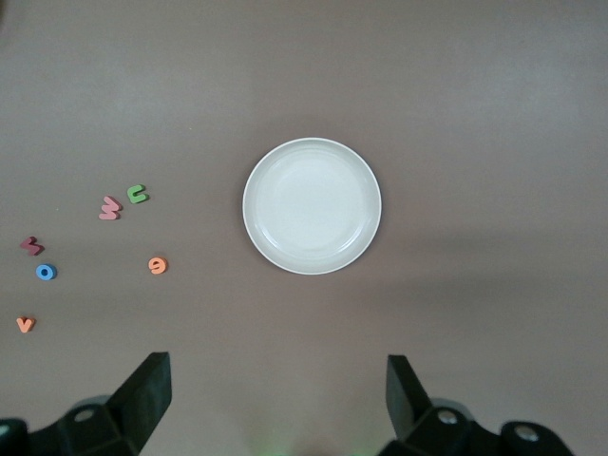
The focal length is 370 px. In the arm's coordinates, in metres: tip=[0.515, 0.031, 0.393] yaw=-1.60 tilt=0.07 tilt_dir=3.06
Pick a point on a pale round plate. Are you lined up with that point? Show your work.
Pale round plate: at (311, 199)
Spot straight below the gripper: (297, 221)
Error right in the picture ≈ 0.021 m
Error up in the picture ≈ 0.033 m
Picture right, in the arm's axes = (cos(yaw), sin(yaw)) = (cos(-1.60), sin(-1.60)) = (-0.029, -1.000)
Picture up, in the arm's axes = (-sin(yaw), cos(yaw)) = (1.000, -0.029)
Move = error right × picture right + error up × picture up = 0.021 × (-0.029, -1.000) + 0.033 × (1.000, -0.029) = (0.032, -0.022) m
Target = tip + move = (0.515, 0.031) + (0.032, -0.022) = (0.547, 0.009) m
Length of the move = √(0.032² + (-0.022)²) = 0.039 m
Lined up (within 0.02 m)? 0.039 ≥ 0.02, so no
